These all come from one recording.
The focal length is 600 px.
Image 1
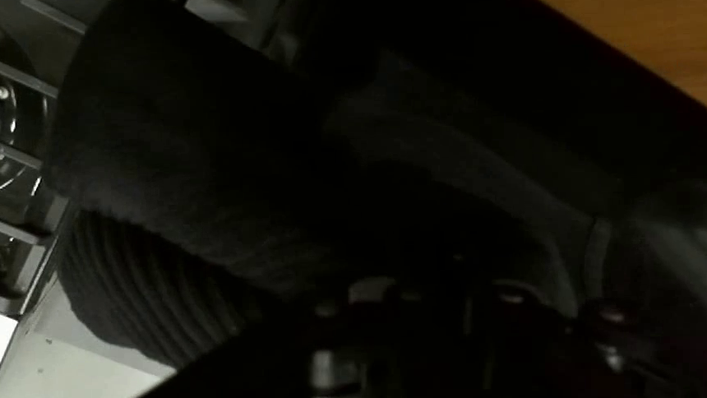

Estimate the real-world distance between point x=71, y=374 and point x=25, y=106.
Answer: 116.7 centimetres
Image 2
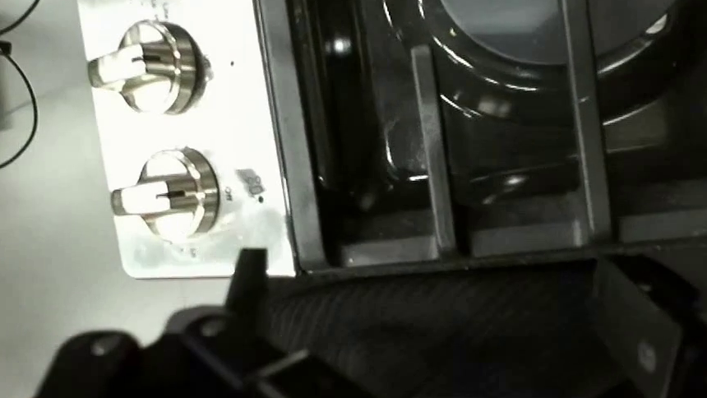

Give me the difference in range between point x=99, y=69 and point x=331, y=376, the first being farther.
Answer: 21.0 centimetres
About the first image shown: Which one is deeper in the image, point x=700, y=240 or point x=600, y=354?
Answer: point x=700, y=240
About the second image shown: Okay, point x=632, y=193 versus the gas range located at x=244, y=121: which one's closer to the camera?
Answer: point x=632, y=193
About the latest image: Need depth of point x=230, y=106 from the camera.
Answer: 31.2 centimetres
